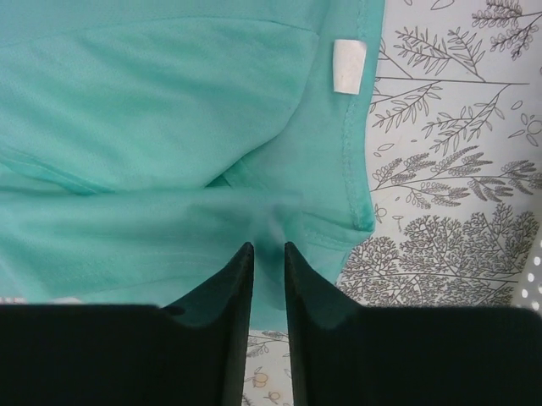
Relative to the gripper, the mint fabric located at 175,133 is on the left.
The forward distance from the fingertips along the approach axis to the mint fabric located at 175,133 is 57 mm.
